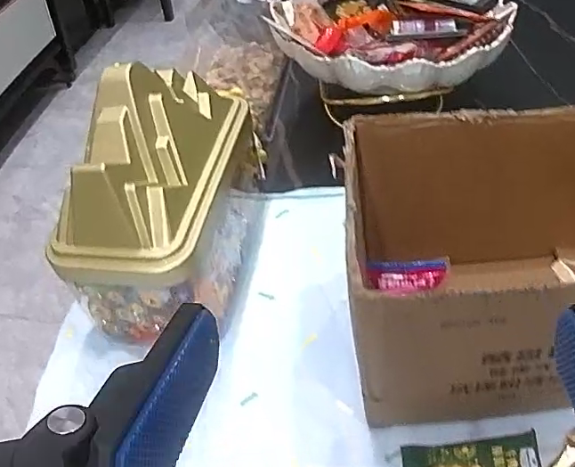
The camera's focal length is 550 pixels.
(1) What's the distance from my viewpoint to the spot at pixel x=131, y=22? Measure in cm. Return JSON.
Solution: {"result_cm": 203.2}
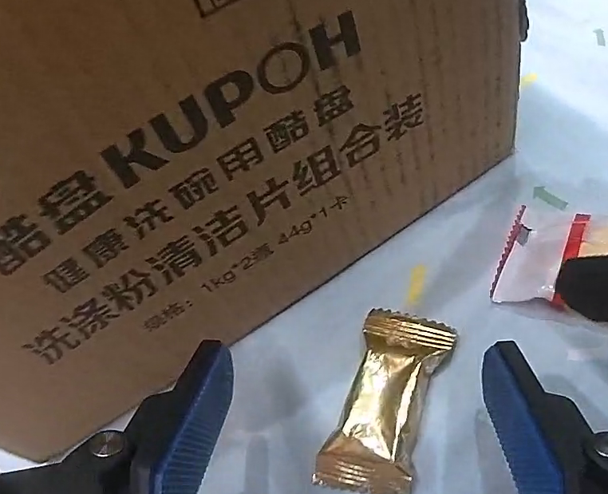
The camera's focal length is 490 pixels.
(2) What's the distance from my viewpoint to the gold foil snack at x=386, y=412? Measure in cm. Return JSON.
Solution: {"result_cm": 13.5}
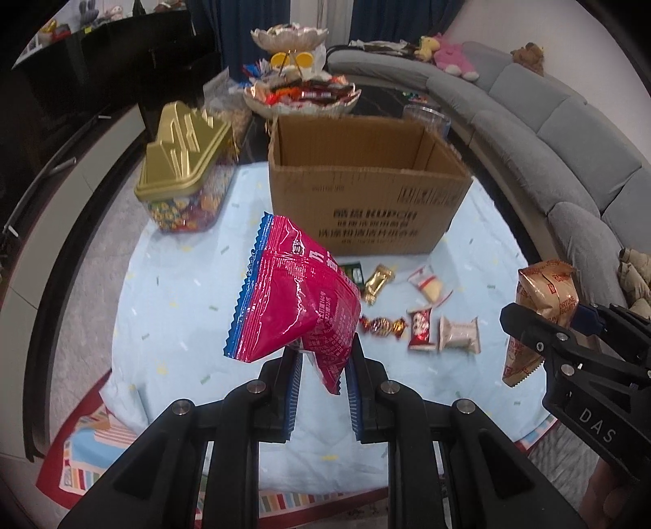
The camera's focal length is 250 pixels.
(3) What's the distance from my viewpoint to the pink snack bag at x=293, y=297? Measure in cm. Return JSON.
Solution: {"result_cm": 8.3}
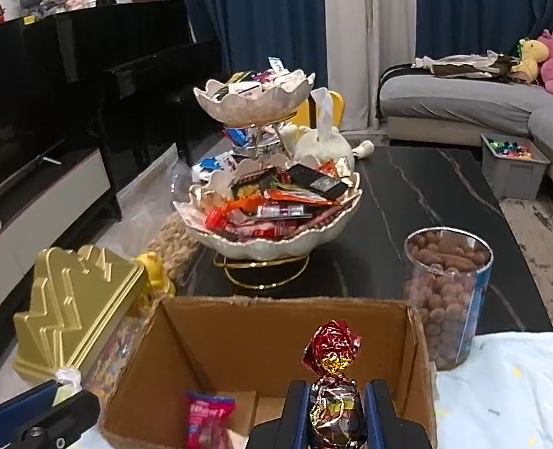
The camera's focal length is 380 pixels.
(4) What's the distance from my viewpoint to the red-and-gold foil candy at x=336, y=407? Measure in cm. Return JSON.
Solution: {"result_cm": 10.1}
